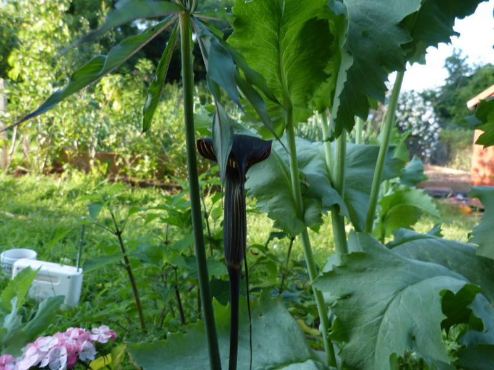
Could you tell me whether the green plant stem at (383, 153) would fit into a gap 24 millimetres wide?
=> Yes
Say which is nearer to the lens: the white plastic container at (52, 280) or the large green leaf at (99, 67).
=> The large green leaf
